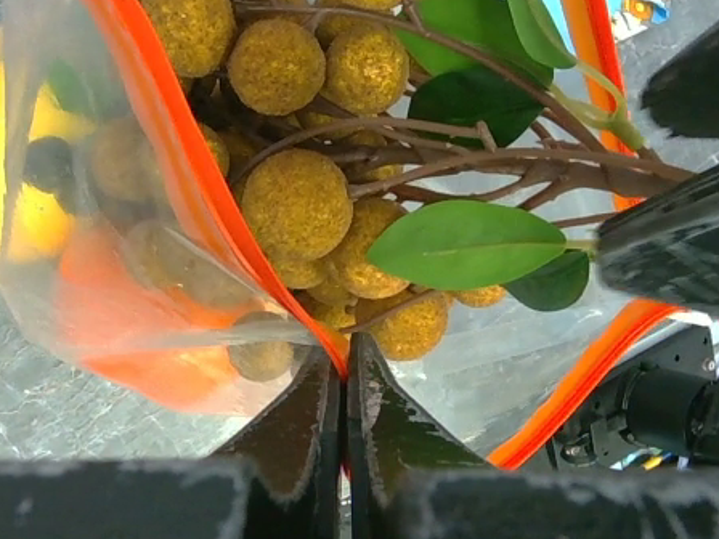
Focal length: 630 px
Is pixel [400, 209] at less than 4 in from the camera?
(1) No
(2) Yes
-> (1) No
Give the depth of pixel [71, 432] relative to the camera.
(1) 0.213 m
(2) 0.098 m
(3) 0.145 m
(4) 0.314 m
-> (4) 0.314 m
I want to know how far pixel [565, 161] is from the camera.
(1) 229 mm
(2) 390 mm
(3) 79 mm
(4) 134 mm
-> (4) 134 mm
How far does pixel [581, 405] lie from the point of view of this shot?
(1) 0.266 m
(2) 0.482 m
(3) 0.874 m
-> (2) 0.482 m
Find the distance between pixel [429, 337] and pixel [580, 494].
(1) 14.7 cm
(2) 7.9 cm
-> (1) 14.7 cm
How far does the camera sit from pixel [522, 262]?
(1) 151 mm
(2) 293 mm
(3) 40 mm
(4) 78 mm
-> (1) 151 mm
